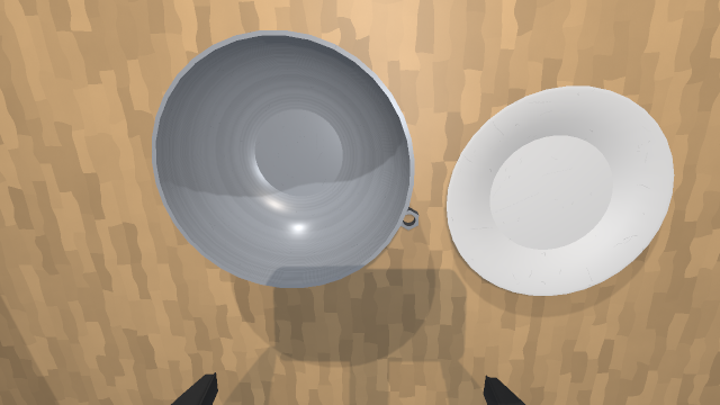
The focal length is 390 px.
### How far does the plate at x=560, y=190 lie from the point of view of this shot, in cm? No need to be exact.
Its depth is about 33 cm.

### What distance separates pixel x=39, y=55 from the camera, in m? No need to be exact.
Around 0.31 m.

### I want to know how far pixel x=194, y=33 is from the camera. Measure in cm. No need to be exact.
30 cm or so.

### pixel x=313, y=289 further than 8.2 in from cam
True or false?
True.

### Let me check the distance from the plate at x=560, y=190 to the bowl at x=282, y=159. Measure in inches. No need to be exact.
That's roughly 9 in.

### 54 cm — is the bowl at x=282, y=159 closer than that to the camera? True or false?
True.

